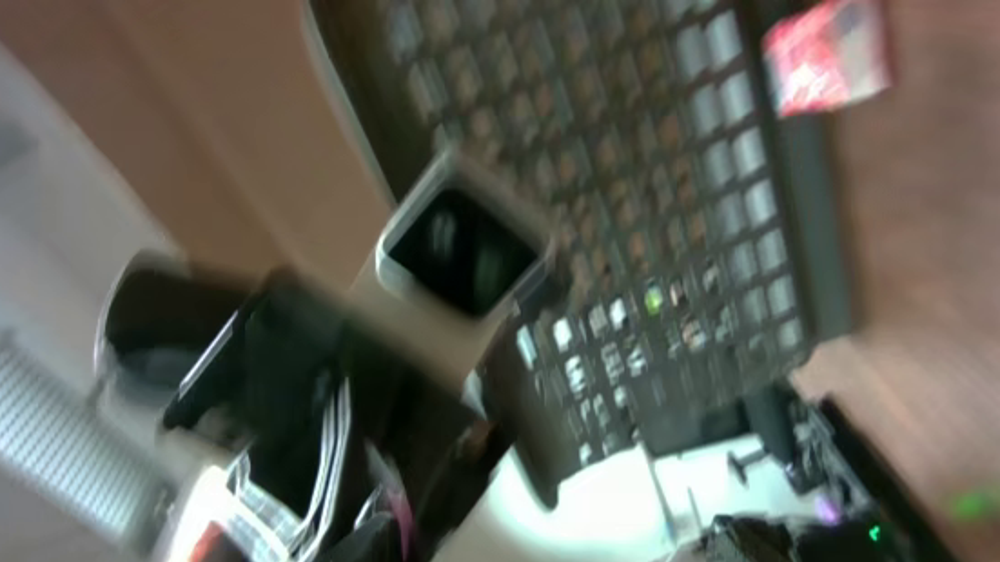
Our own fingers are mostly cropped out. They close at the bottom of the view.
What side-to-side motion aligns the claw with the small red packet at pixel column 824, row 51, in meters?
right: 0.135 m
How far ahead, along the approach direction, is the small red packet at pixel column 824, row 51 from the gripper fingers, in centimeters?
25.7 cm
